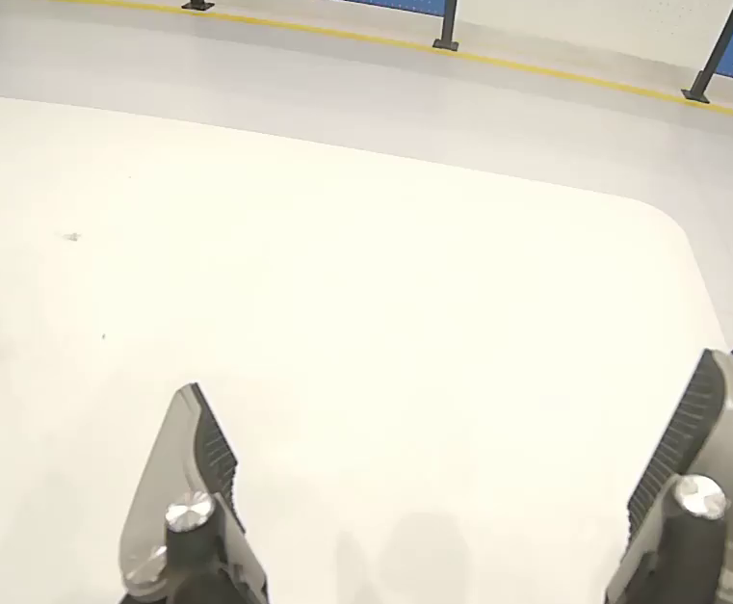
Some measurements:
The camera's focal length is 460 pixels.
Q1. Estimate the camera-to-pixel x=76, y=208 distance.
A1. 0.39 m

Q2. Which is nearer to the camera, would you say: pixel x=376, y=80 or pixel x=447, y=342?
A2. pixel x=447, y=342

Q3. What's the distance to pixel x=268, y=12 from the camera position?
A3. 2.88 m

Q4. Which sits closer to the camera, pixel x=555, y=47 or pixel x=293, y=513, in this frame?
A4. pixel x=293, y=513

